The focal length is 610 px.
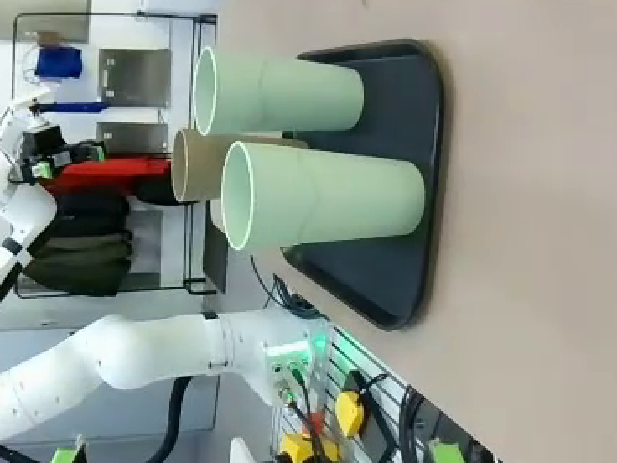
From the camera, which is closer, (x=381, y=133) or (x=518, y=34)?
(x=518, y=34)

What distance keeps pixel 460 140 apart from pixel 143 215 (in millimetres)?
3400

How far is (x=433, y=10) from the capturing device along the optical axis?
507 mm

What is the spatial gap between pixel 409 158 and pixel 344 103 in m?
0.090

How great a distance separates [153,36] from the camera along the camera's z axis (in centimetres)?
386.4

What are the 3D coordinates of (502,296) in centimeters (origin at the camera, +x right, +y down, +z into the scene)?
(14.9, 4.7, 45.2)

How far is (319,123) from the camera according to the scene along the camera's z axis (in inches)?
22.74

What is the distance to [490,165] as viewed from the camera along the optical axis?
45.7cm

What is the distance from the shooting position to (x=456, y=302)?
50.6 centimetres

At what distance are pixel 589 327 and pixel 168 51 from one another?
3892 millimetres

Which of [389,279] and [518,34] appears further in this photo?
[389,279]

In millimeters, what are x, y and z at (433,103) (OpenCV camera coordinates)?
(106, -107, 499)

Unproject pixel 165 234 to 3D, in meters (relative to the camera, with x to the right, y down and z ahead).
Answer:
(-0.891, 0.009, 3.736)

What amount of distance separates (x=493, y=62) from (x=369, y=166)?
5.21 inches

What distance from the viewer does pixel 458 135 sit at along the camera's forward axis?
0.493 metres

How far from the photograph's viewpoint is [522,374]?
1.400 feet

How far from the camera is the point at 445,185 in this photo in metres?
0.511

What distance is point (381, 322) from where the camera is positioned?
581 millimetres

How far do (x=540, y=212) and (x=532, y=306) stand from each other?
0.067 m

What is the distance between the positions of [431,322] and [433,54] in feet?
0.773
